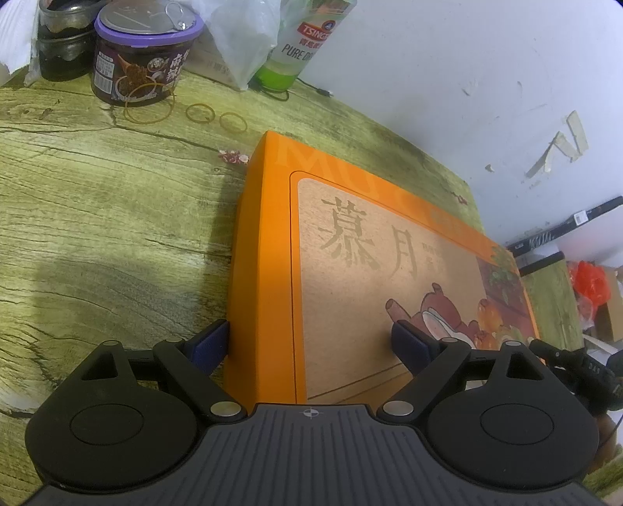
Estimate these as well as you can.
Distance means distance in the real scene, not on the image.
Prompt: Please compute the straight-line distance between the point at (257,115) and the point at (73,320). Tell me briefly.
Response: roughly 0.263 m

Prompt: I'm wondering how far the point at (240,43) is from the point at (93,101). Tell me briefly.
Response: 0.150 m

Prompt: Relative to the camera, is the point at (331,169) nearer than the point at (73,320)? (Y/N)
Response: N

Prompt: Could you estimate how far the point at (240,43) is from the camera? Tell me briefly.
Response: The depth is 0.220 m.

